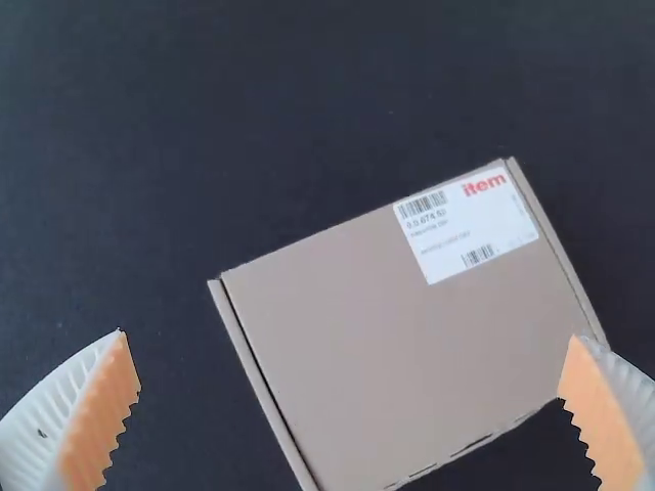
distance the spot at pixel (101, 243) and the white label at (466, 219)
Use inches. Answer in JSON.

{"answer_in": 9.6}

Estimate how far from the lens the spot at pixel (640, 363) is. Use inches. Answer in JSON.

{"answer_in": 14.3}

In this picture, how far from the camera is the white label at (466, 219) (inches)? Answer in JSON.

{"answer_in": 11.1}

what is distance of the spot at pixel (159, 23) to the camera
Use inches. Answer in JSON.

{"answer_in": 16.7}

